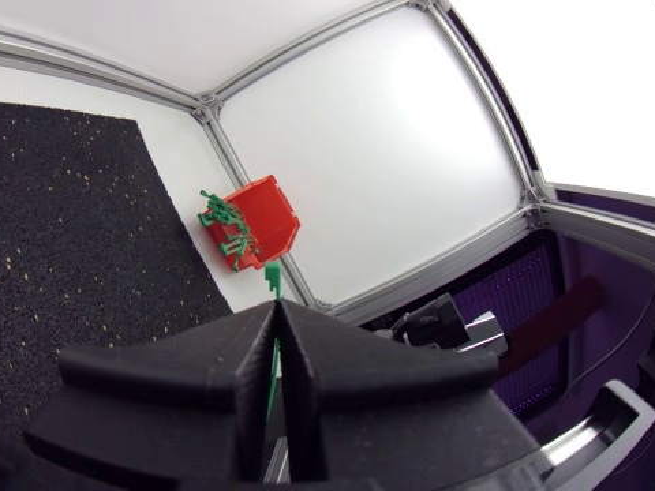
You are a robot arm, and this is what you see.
In this photo, of point (472,222) and point (485,272), the more distant one is point (485,272).
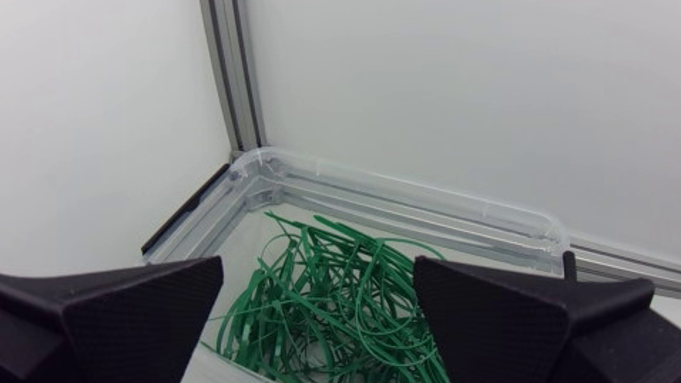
In this photo, of point (369,167) and point (291,181), the more distant one is point (369,167).
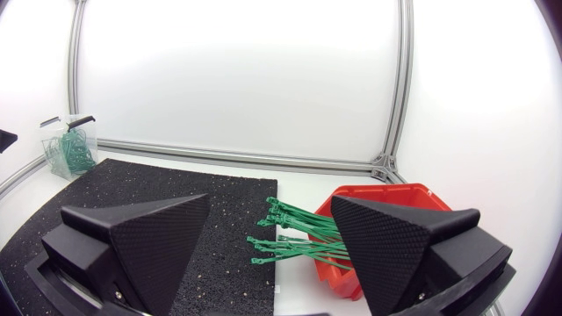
In this photo, of point (168,211) and point (376,139), the more distant one is point (376,139).
